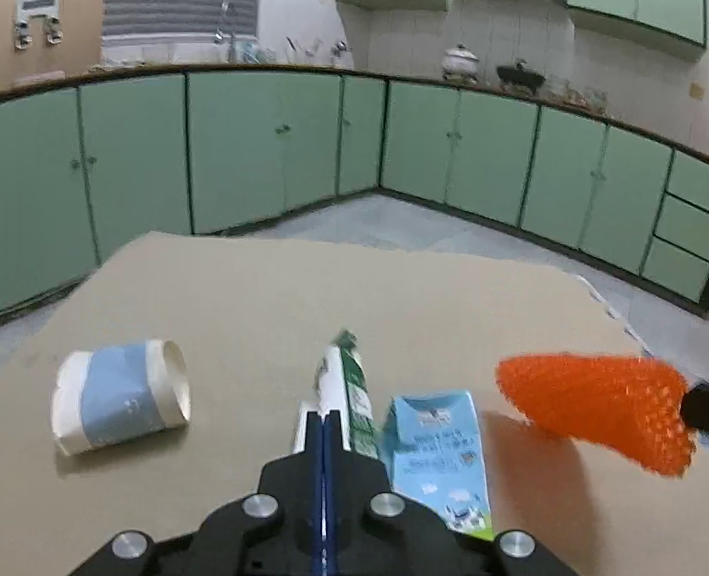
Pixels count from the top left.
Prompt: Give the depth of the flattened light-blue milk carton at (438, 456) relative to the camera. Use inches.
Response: about 7.7in

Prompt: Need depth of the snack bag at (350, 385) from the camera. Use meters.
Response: about 0.206m

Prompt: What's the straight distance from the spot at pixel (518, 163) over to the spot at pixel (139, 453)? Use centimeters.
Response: about 226.3cm

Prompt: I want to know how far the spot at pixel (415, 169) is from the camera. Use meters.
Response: about 2.485m

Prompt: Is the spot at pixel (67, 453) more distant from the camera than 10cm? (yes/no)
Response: yes

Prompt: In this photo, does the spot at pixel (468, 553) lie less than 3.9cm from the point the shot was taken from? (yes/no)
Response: no

